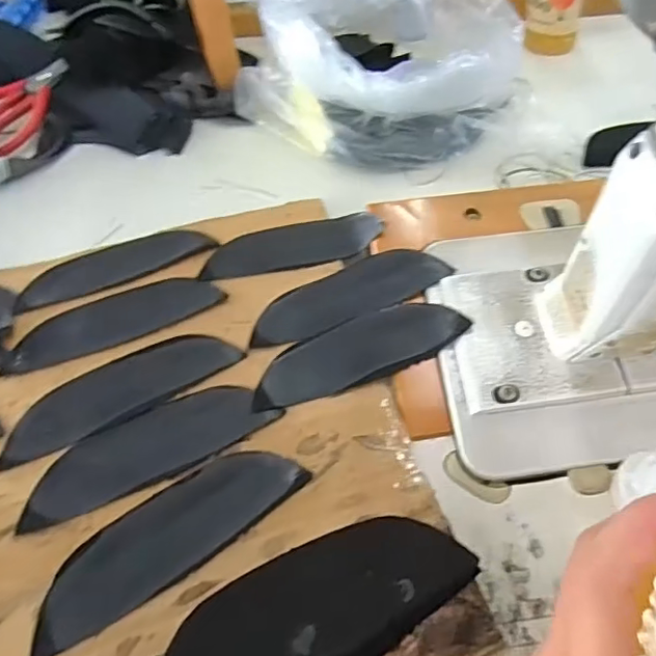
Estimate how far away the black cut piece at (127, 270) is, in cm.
45.9
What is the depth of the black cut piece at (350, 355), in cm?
39.6
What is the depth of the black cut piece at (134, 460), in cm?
35.4
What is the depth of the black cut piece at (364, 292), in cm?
42.8
